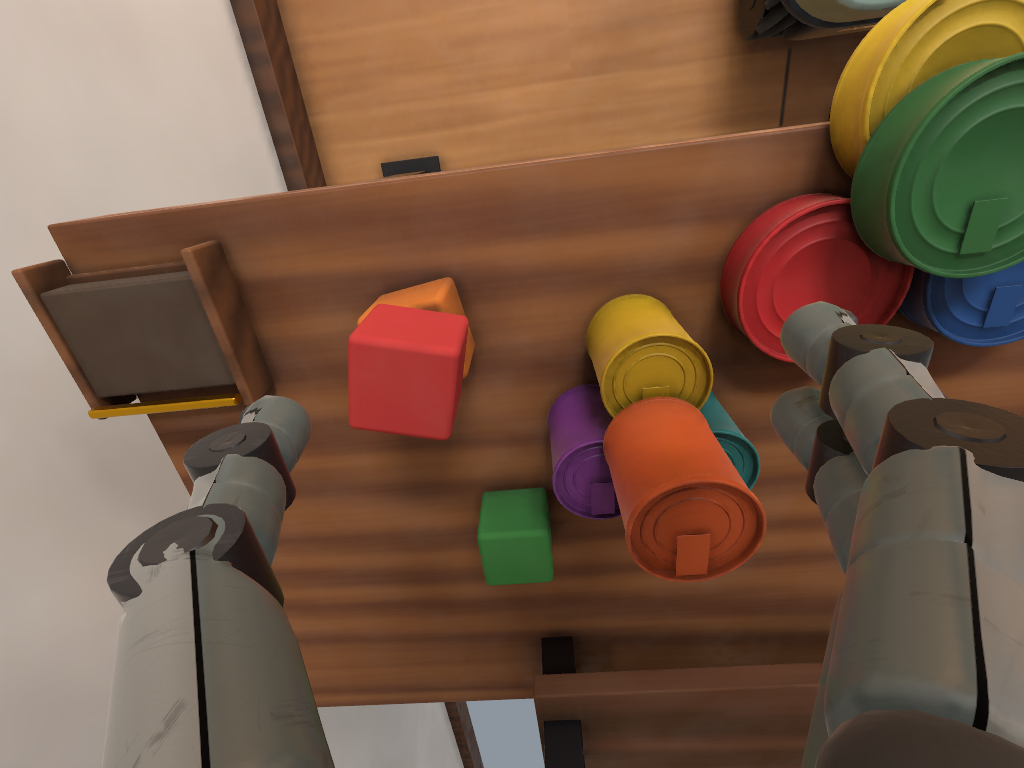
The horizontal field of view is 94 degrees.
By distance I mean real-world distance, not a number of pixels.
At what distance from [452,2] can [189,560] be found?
1.084 metres

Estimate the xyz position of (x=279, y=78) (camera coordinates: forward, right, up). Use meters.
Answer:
(0.863, -0.422, 0.554)

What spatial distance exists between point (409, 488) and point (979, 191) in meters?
0.370

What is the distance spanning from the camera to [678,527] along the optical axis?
204 millimetres

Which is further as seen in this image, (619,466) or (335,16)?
(335,16)

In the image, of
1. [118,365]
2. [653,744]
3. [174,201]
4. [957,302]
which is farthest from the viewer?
[174,201]

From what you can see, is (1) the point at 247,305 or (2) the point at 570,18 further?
(2) the point at 570,18

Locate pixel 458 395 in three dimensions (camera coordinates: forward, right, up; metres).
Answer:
(0.249, -0.028, -0.006)

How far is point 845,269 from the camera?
26.1cm

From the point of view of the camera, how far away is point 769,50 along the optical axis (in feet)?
2.929

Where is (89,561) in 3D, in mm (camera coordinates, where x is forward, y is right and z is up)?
(478, -424, -178)

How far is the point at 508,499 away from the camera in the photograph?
14.00 inches

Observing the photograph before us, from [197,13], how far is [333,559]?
0.837 m

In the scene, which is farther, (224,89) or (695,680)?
(224,89)

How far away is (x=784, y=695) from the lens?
357 millimetres

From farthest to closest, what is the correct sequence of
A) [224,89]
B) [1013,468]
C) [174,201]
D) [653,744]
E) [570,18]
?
[570,18]
[224,89]
[174,201]
[653,744]
[1013,468]

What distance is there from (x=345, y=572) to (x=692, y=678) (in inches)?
11.60

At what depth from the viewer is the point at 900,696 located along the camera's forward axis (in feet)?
0.125

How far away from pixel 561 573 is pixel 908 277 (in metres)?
0.317

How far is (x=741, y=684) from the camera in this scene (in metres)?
0.357

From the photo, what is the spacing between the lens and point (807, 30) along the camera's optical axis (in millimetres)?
790

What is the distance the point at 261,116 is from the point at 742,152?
0.913m

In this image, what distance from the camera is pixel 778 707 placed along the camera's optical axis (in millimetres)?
364
